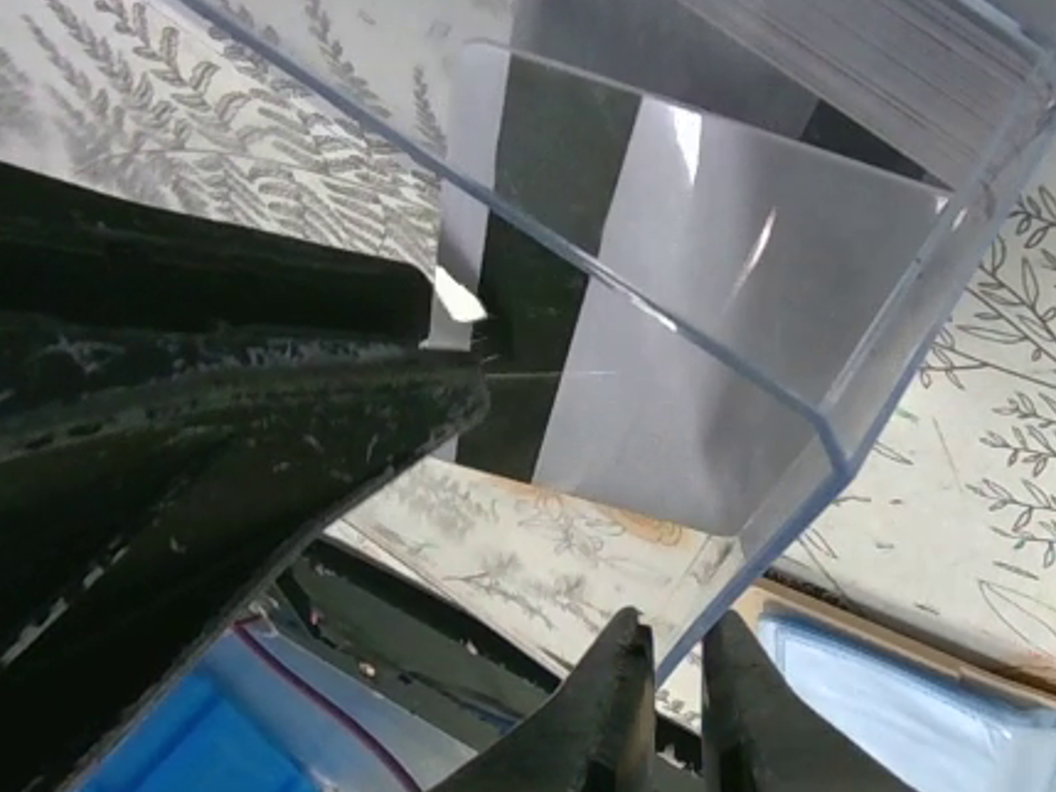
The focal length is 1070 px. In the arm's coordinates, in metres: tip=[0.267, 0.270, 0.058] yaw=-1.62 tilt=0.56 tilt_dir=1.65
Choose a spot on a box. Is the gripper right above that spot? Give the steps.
Box: at (648, 104)
Going straight down, the gripper lands at: (757, 509)
Gap right in the picture ~ -0.019 m
Gap up in the picture ~ 0.061 m
Picture right, in the arm's axes = (cos(yaw), sin(yaw)) = (cos(-1.62), sin(-1.62)) = (-0.049, -0.999)
Picture up, in the arm's axes = (-sin(yaw), cos(yaw)) = (0.999, -0.049)
Move = gap right * picture right + gap up * picture up = -0.019 * (-0.049, -0.999) + 0.061 * (0.999, -0.049) = (0.062, 0.016) m
New position = tip + move = (0.267, 0.270) + (0.062, 0.016) = (0.329, 0.286) m
Length of the move = sqrt(0.062**2 + 0.016**2) = 0.064 m
Lined up (within 0.02 m)? 0.064 >= 0.02, so no
